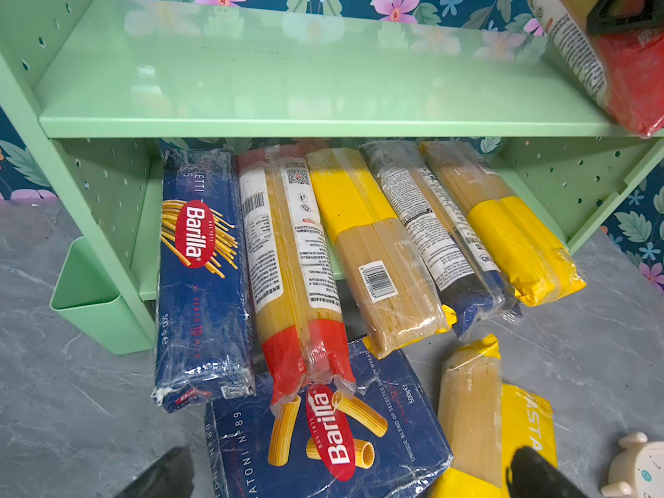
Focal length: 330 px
**Question:** Is the red-ended spaghetti bag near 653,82 within a radius of 200 millimetres around the gripper fingertips?
Options: Yes | No
**Answer:** No

**Question:** In this picture, how far from the camera is the long Barilla box near 201,268?
Options: 494 millimetres | 264 millimetres | 1728 millimetres | 924 millimetres
**Answer:** 264 millimetres

**Question:** gap between jaw tips and the wide Barilla box near 325,455?
Options: 222 millimetres | 1810 millimetres | 446 millimetres | 898 millimetres
**Answer:** 222 millimetres

**Question:** sideways move needed to align with the long Barilla box near 201,268?
Options: right by 120 millimetres | left by 120 millimetres
**Answer:** left by 120 millimetres

